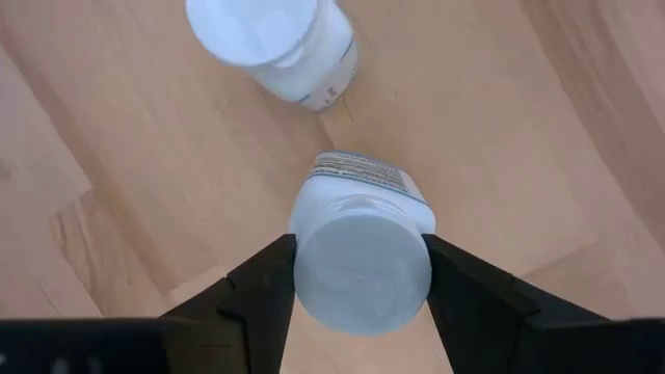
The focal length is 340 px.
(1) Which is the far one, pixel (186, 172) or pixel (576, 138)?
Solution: pixel (186, 172)
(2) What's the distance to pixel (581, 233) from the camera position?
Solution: 16.9 cm
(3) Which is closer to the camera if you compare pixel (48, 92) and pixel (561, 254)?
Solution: pixel (561, 254)
